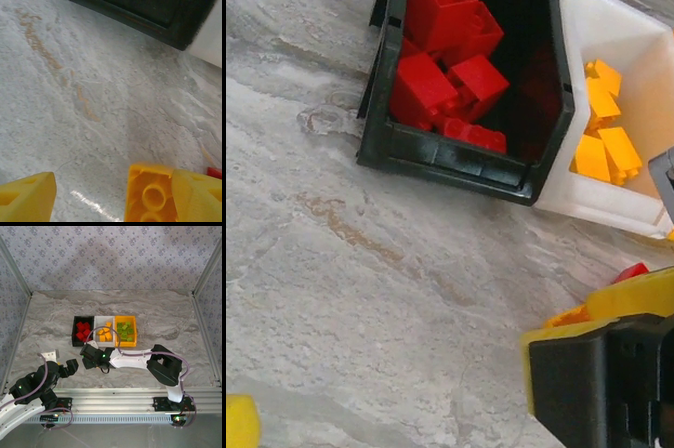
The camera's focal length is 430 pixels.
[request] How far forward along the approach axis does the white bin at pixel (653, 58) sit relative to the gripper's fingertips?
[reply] Around 33.2 centimeters forward.
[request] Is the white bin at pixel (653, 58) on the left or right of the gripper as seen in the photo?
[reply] That's right.
